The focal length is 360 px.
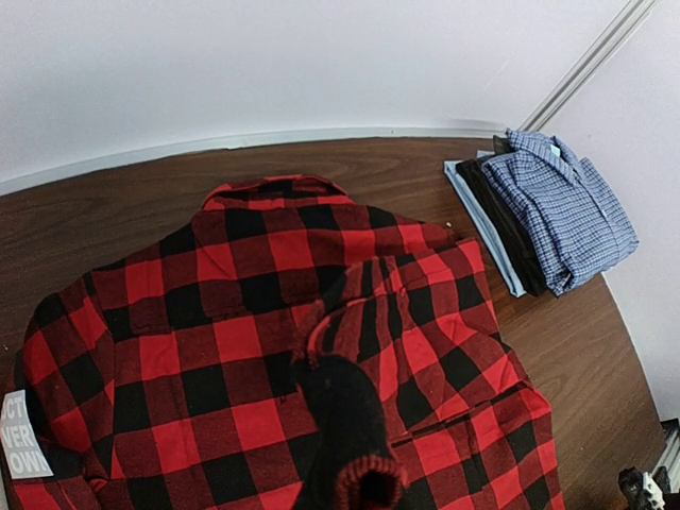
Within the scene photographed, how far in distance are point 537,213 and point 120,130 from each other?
1.697 feet

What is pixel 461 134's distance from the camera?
59.5 cm

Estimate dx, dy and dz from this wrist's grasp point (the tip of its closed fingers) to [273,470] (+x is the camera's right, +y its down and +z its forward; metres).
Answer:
(-0.066, 0.124, 0.177)

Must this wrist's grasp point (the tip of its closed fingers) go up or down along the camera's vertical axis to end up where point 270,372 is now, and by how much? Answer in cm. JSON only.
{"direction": "down", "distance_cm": 4.4}

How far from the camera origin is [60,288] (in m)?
0.271

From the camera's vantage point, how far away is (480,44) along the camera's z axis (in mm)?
433

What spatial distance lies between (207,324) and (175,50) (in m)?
0.281

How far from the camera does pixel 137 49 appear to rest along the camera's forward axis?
0.270 metres

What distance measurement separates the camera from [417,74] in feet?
1.509

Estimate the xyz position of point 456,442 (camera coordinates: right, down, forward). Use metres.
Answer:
(0.111, 0.182, 0.327)

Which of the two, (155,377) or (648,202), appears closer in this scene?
(155,377)

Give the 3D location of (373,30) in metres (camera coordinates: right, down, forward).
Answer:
(0.030, -0.283, 0.366)

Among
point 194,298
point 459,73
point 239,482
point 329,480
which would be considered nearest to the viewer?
point 329,480

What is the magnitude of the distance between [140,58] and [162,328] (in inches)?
10.73

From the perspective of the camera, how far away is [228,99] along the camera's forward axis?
38.4cm

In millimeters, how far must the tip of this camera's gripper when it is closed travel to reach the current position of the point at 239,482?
229

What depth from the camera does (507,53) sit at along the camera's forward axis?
18.31 inches

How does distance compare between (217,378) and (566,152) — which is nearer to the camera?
(217,378)

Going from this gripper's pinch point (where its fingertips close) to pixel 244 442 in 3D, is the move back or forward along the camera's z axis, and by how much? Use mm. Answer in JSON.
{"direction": "forward", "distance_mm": 180}

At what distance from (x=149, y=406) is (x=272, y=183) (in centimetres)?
26.4

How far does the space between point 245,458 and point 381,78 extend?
478 millimetres

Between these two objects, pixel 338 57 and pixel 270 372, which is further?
pixel 338 57

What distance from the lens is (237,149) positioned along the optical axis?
412mm

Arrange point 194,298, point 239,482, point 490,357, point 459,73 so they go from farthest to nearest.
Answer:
1. point 459,73
2. point 490,357
3. point 194,298
4. point 239,482

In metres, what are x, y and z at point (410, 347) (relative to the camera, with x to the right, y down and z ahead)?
(0.061, 0.081, 0.342)

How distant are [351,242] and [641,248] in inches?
22.56

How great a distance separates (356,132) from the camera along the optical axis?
0.504 metres
